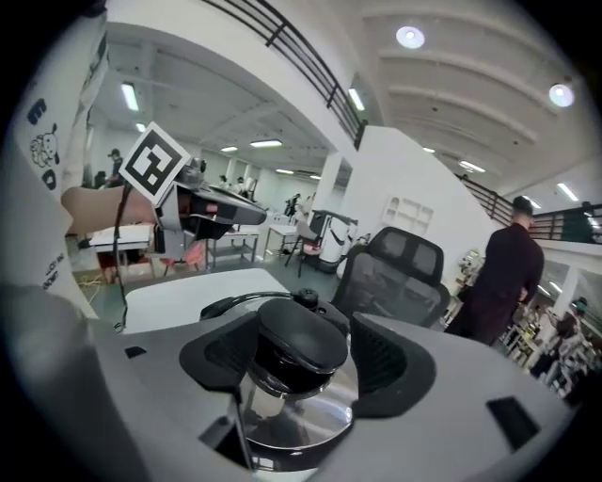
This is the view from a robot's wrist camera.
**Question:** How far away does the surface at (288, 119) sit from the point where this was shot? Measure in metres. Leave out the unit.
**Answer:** 2.53

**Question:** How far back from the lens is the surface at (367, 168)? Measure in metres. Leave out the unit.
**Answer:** 3.47

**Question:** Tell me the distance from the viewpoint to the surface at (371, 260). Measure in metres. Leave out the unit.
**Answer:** 0.67

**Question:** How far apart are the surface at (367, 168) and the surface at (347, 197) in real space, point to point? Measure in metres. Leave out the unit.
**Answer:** 0.99

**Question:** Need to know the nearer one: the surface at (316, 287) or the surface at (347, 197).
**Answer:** surface at (316, 287)

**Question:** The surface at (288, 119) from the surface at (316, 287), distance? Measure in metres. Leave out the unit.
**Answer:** 3.50

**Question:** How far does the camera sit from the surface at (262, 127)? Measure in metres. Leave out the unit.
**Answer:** 3.10

